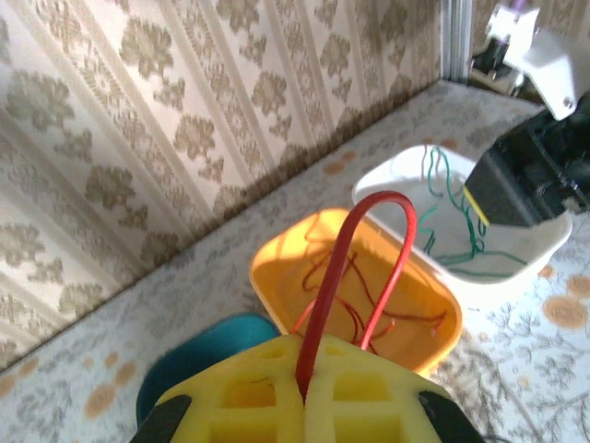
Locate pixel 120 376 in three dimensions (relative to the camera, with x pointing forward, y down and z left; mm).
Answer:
(472, 204, 236)

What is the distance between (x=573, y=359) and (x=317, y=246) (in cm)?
31.1

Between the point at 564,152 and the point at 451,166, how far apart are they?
0.314 meters

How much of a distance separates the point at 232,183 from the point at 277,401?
0.576m

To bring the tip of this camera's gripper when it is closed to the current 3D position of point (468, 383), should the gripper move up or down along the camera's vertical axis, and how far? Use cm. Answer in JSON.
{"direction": "down", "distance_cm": 12.8}

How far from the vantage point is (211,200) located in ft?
2.010

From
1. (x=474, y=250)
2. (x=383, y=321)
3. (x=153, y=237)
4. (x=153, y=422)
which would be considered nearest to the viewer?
(x=153, y=422)

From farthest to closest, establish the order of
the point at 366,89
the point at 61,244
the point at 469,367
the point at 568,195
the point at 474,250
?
the point at 366,89, the point at 61,244, the point at 474,250, the point at 469,367, the point at 568,195

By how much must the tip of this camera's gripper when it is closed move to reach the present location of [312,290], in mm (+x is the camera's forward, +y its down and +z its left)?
(387, 57, -18)

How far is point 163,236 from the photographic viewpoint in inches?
23.31

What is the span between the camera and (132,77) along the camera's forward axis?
0.461 metres

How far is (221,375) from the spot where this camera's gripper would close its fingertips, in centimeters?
2.8

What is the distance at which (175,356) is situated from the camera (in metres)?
0.399

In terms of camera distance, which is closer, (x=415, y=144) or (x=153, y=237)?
(x=153, y=237)

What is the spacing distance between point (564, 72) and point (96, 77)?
0.475 m

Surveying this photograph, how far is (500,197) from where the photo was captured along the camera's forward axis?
0.245 m

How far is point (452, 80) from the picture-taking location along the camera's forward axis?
789 millimetres

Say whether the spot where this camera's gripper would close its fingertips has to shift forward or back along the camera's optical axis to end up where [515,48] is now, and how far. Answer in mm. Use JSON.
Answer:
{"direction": "forward", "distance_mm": 122}

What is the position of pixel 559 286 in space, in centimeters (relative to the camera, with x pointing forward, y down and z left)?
(40.1, 7.3, -29.4)

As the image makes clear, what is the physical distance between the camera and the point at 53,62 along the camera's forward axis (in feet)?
1.340

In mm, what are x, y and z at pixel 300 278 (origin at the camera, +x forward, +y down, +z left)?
(500, 78, -3)

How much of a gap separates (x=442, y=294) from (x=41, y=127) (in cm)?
50.2

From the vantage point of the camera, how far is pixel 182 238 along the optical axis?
2.016 feet

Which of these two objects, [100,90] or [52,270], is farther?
[52,270]

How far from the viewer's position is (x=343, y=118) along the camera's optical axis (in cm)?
69.3

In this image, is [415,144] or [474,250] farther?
[415,144]

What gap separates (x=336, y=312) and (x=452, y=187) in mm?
259
